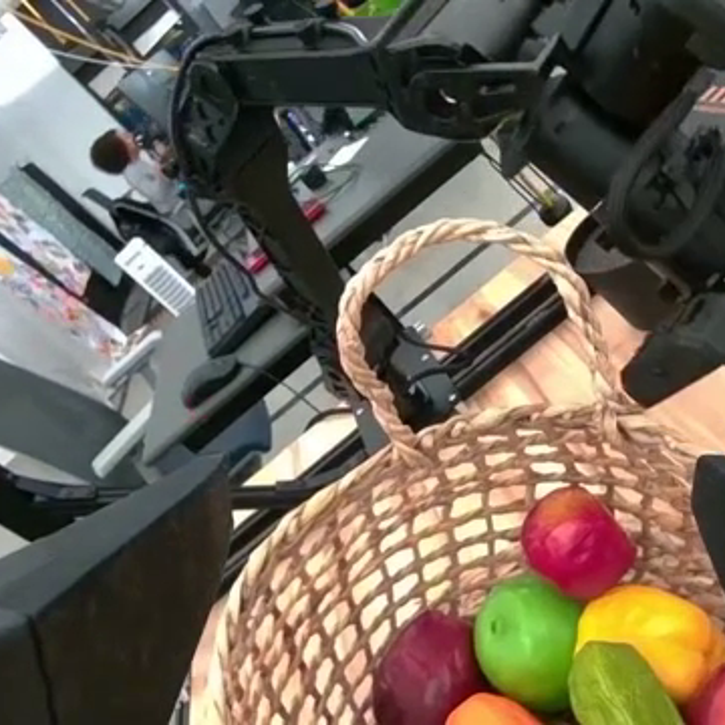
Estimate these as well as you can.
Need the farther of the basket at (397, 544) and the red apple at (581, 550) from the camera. The basket
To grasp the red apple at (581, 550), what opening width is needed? 6.2 cm
